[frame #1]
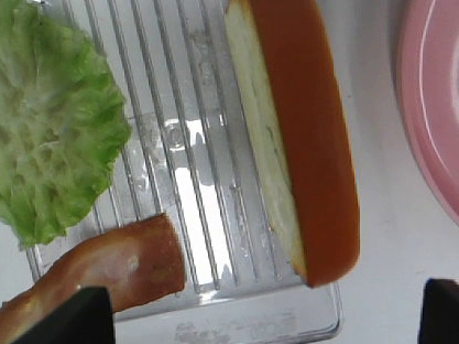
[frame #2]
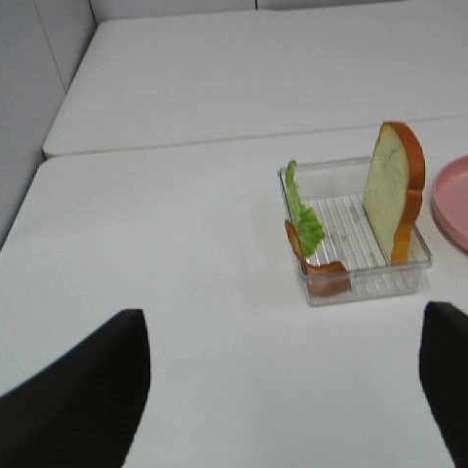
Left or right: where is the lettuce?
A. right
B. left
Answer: A.
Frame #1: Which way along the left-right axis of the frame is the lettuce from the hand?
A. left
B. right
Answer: A.
